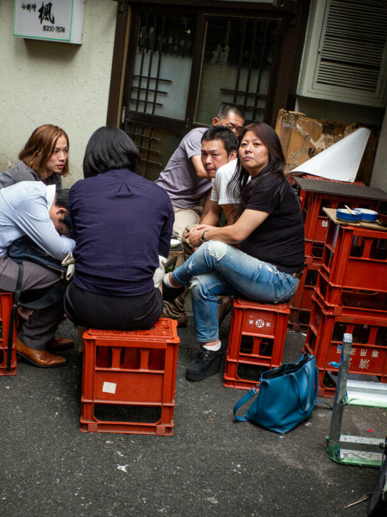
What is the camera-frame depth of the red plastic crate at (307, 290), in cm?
546.1
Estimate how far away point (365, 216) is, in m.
4.402
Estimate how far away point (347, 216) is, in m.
4.344
